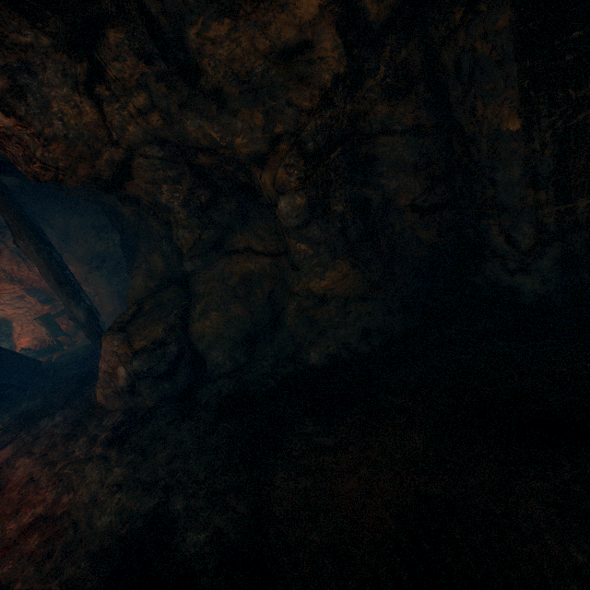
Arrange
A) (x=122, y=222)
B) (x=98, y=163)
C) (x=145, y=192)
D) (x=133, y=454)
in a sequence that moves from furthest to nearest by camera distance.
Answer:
1. (x=122, y=222)
2. (x=145, y=192)
3. (x=98, y=163)
4. (x=133, y=454)

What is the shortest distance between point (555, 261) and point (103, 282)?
37.9 ft

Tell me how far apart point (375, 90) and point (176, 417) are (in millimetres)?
4818

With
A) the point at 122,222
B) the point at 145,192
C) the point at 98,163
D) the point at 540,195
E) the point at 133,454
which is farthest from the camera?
the point at 122,222

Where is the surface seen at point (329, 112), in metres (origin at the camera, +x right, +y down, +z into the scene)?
(0.40, -2.09, 3.38)

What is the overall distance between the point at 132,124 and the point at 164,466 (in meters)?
4.02

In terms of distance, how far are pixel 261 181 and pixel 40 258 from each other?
198 inches

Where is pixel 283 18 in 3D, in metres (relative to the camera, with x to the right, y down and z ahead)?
(-0.12, -2.83, 3.02)

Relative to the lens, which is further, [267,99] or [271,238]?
[271,238]

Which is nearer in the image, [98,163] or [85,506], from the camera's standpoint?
[85,506]

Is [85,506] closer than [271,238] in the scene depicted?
Yes

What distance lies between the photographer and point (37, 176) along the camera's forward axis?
3844 mm

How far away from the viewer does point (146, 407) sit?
14.4 ft

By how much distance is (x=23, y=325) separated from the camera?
35.4ft

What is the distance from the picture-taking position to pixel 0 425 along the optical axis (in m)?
5.88

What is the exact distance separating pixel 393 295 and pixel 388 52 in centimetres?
289

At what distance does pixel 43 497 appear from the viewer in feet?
11.1

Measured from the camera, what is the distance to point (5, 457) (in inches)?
183

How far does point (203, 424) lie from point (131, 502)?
38.1 inches

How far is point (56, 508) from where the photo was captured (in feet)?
10.4

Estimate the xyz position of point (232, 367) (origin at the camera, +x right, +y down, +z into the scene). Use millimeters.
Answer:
(-943, 1096, 4469)

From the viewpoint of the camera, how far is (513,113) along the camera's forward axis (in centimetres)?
270

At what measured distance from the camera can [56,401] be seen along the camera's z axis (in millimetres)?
6004
